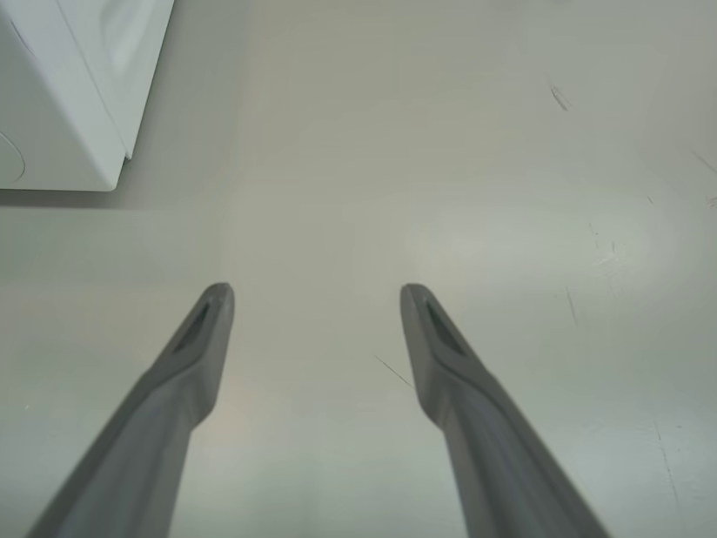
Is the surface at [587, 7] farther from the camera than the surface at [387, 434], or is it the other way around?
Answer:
surface at [587, 7]
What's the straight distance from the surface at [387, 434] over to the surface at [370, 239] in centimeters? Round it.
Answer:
17
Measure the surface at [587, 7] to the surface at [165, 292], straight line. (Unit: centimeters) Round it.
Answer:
68
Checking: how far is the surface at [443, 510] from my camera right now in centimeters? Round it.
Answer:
29
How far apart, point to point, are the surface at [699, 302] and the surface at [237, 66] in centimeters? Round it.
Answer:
52
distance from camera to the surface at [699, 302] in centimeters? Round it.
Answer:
41
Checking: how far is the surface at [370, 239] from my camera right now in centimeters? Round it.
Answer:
39
